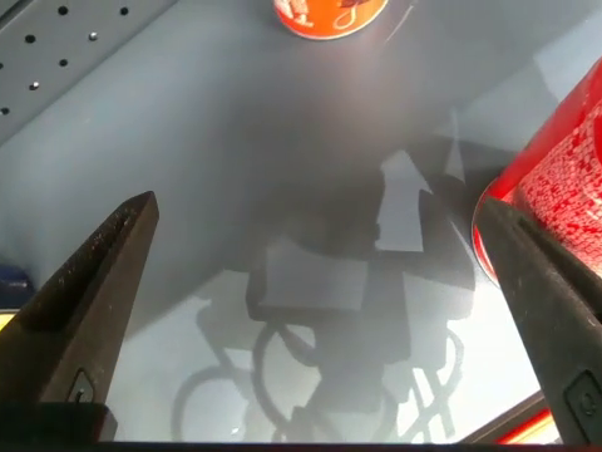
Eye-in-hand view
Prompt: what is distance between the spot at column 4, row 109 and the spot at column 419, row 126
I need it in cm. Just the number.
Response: 24.5

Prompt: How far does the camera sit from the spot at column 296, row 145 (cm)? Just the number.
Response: 21.3

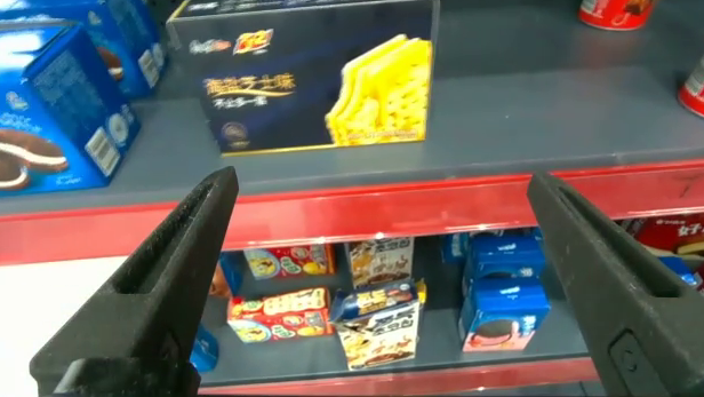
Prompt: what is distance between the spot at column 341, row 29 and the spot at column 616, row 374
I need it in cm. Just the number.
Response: 22.0

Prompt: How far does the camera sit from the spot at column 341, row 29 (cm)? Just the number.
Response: 23.4

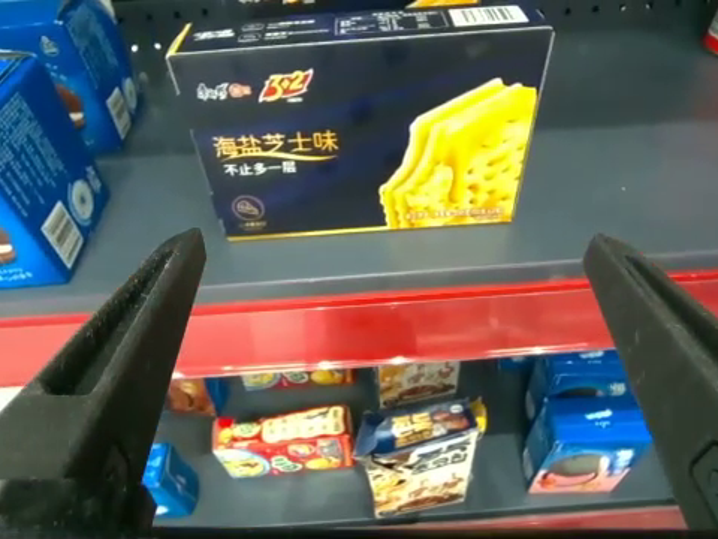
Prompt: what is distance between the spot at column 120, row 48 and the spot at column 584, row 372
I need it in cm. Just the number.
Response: 52.4

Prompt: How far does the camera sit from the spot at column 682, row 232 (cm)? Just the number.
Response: 26.3

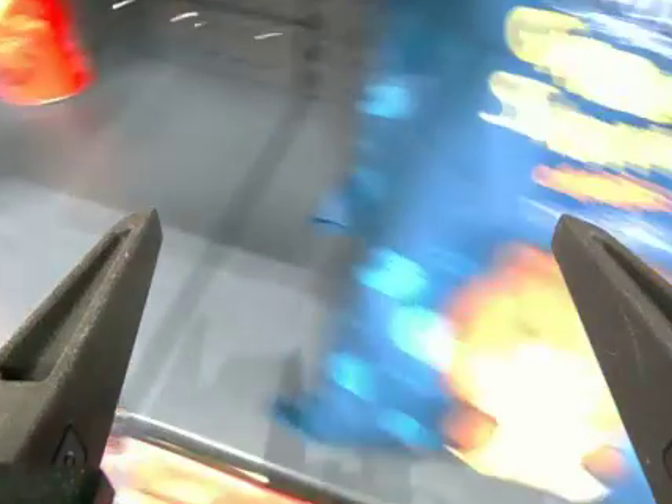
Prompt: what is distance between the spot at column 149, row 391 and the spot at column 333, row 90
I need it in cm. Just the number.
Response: 25.7

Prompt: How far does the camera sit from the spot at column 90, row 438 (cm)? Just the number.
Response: 8.2

